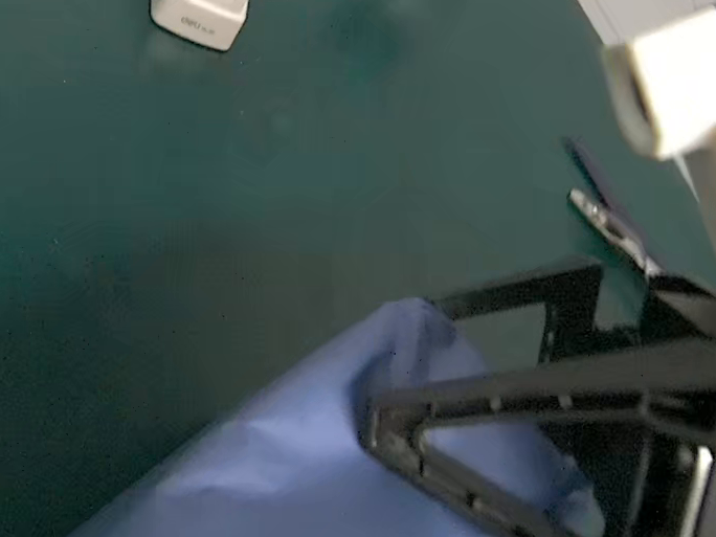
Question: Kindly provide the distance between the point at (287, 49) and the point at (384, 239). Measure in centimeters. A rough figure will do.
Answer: Around 13cm, point to point.

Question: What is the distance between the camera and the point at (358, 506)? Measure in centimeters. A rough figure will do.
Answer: 19cm or so.

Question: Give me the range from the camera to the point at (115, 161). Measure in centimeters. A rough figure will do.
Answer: That's 34cm.

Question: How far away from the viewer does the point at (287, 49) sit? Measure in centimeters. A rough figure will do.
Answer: Maybe 45cm.

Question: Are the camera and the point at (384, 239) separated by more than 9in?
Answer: Yep.

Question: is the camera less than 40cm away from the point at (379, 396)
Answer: Yep.

